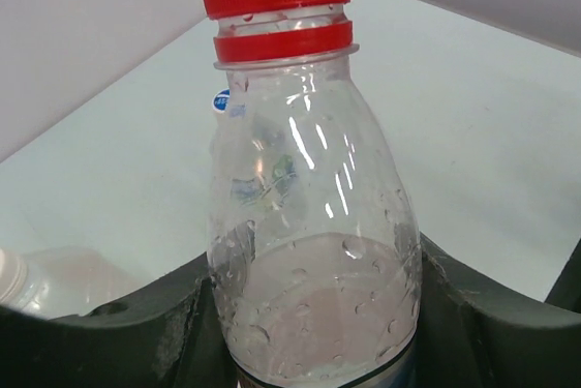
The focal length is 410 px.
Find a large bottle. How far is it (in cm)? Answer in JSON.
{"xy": [313, 252], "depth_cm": 8.6}
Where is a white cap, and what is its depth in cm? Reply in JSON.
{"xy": [12, 269], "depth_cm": 24.0}
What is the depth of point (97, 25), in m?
0.607
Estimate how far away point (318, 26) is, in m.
0.086
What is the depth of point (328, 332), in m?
0.088
